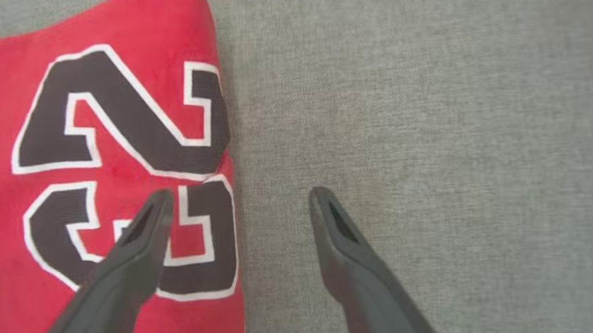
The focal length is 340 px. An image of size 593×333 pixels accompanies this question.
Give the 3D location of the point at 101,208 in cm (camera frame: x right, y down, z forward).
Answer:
(-6.8, 1.5, 11.1)

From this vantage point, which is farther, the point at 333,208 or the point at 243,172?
the point at 243,172

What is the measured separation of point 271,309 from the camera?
13.7 centimetres

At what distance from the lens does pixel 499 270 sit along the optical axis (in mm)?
136

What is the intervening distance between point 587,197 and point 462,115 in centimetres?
5.4

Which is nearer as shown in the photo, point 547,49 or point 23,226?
point 23,226

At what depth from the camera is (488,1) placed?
15.5 centimetres

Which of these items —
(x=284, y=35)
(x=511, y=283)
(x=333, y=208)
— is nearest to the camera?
(x=333, y=208)

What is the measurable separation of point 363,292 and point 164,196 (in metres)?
0.062

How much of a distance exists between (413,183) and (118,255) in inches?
4.39

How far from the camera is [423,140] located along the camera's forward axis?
0.475 feet

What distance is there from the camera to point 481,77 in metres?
0.148

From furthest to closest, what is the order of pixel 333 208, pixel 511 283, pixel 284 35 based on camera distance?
pixel 284 35 → pixel 511 283 → pixel 333 208

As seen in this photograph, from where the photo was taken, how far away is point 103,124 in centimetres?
11.3

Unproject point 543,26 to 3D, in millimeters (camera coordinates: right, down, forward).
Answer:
(100, -57, 151)

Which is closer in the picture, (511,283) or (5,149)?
(5,149)

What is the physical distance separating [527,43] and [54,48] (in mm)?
188

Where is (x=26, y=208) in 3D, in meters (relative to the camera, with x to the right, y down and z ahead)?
(-0.100, 0.015, 0.113)

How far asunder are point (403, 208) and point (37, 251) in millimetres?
141

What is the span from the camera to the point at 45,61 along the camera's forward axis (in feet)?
0.402

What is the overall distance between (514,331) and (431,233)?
0.156ft

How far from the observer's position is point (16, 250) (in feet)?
0.374

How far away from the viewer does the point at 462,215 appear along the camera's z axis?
13.9 cm
